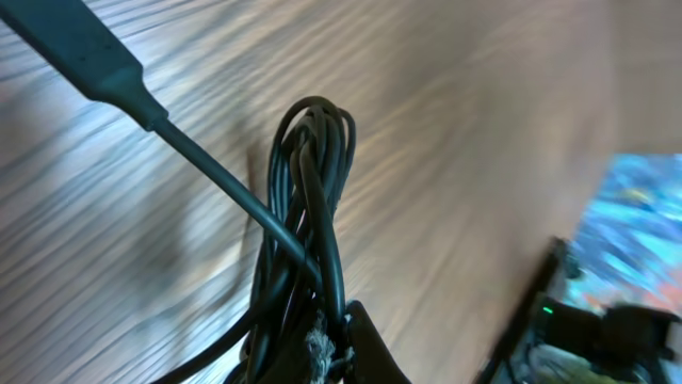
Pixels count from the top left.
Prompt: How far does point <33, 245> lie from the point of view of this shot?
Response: 15.6 centimeters

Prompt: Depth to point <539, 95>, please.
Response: 49.6 centimeters

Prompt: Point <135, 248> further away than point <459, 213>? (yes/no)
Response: no

